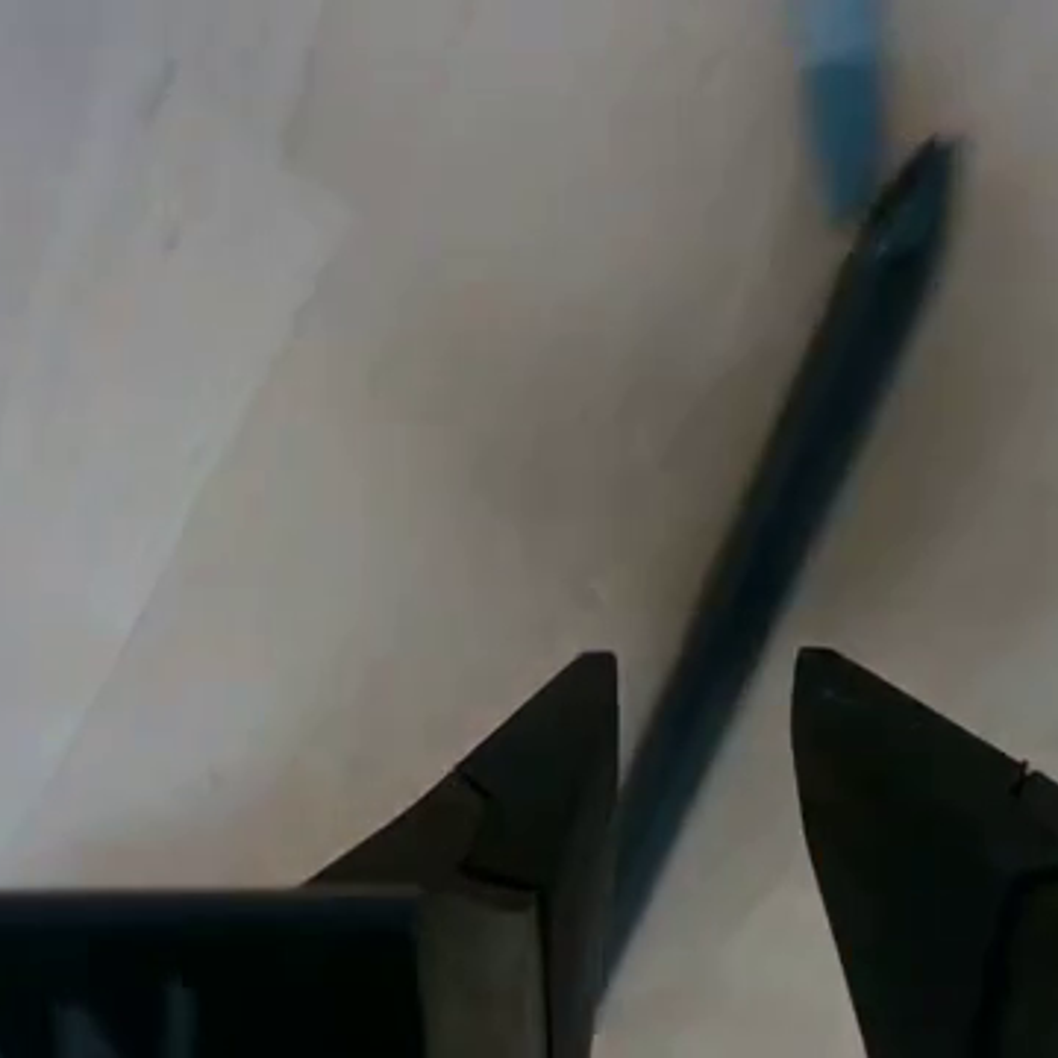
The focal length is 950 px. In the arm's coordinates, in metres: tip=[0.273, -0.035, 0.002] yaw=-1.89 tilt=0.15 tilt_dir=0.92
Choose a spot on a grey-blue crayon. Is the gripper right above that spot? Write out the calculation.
Grey-blue crayon: at (839, 92)
Spot straight below the gripper: (712, 623)
Gap right in the picture ≈ 0.013 m
Gap up in the picture ≈ 0.067 m
Picture right, in the arm's axes = (cos(yaw), sin(yaw)) = (cos(-1.89), sin(-1.89)) = (-0.314, -0.949)
Picture up, in the arm's axes = (-sin(yaw), cos(yaw)) = (0.949, -0.314)
Move = gap right × picture right + gap up × picture up = 0.013 × (-0.314, -0.949) + 0.067 × (0.949, -0.314) = (0.060, -0.033) m
Target = tip + move = (0.273, -0.035) + (0.060, -0.033) = (0.333, -0.068) m
Distance to move = √(0.060² + (-0.033)²) = 0.068 m
Lined up (within 0.02 m)? 0.068 ≥ 0.02, so no
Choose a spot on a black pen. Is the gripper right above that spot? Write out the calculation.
Black pen: at (797, 442)
Spot straight below the gripper: (712, 623)
Gap right in the picture ≈ 0.010 m
Gap up in the picture ≈ 0.027 m
Picture right, in the arm's axes = (cos(yaw), sin(yaw)) = (cos(-1.89), sin(-1.89)) = (-0.314, -0.949)
Picture up, in the arm's axes = (-sin(yaw), cos(yaw)) = (0.949, -0.314)
Move = gap right × picture right + gap up × picture up = 0.010 × (-0.314, -0.949) + 0.027 × (0.949, -0.314) = (0.022, -0.018) m
Target = tip + move = (0.273, -0.035) + (0.022, -0.018) = (0.295, -0.053) m
Distance to move = √(0.022² + (-0.018)²) = 0.028 m
Lined up (within 0.02 m)? 0.028 ≥ 0.02, so no
